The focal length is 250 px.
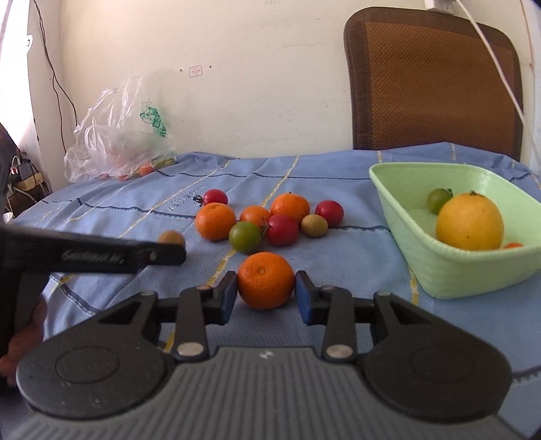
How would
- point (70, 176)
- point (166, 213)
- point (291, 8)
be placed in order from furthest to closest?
point (70, 176) → point (291, 8) → point (166, 213)

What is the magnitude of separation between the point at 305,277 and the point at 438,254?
7.7cm

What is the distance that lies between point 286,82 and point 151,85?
1.093 ft

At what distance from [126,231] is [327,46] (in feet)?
1.459

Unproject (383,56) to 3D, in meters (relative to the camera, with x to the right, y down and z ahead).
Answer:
(0.202, -0.273, 0.328)

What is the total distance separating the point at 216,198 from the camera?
29.8 cm

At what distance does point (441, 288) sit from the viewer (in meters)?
0.133

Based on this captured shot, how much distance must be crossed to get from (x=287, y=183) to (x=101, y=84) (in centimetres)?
64.2

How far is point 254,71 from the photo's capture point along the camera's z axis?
0.439 metres

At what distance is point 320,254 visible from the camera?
208 mm

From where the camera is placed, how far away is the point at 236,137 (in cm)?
52.3

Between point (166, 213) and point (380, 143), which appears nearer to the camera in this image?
point (166, 213)

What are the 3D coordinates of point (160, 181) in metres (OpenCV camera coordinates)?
(-0.199, -0.069, 0.456)

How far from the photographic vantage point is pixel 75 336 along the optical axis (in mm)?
50

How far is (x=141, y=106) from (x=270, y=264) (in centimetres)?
54.9

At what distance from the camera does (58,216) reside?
34.8 centimetres

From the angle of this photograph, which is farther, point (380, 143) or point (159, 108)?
point (159, 108)

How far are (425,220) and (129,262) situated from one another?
0.879 feet

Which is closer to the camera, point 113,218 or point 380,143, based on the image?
point 113,218

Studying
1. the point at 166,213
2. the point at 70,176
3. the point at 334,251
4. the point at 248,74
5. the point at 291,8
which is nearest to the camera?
the point at 334,251

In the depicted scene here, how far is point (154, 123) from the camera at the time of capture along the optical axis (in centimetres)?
53.4

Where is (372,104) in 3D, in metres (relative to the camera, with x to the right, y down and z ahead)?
(0.190, -0.198, 0.384)

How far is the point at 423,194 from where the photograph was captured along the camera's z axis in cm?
24.5
